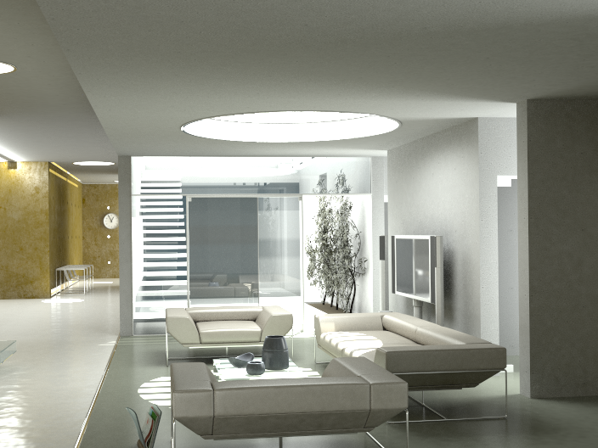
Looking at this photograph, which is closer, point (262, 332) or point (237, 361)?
point (237, 361)

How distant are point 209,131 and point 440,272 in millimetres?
3252

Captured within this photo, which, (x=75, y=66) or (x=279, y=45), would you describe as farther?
(x=75, y=66)

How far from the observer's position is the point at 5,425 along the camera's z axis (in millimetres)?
5901

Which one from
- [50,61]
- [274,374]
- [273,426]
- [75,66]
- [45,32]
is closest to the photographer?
[273,426]

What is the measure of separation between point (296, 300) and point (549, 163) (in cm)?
544

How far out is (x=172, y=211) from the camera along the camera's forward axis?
445 inches

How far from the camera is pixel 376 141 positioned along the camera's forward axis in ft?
32.5

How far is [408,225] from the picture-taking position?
10170 millimetres

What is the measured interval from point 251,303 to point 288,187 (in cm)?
186

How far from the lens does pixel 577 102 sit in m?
7.02

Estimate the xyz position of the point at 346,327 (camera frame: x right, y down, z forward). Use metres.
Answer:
(0.52, 1.16, 8.45)

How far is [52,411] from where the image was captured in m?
6.36

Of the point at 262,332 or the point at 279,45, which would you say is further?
the point at 262,332

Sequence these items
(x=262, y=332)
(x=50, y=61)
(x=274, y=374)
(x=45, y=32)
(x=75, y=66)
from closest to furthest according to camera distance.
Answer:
1. (x=75, y=66)
2. (x=45, y=32)
3. (x=274, y=374)
4. (x=50, y=61)
5. (x=262, y=332)

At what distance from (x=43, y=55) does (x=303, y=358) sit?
4530mm

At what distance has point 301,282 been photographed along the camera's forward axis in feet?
38.1

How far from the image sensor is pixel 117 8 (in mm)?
3877

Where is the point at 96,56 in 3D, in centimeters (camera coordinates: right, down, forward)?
(-134, -111, 491)

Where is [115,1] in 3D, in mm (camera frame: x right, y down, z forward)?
(-923, -1124, 3764)

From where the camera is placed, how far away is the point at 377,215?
11.9 meters

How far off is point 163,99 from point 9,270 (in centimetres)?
1263

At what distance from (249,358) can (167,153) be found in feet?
14.5
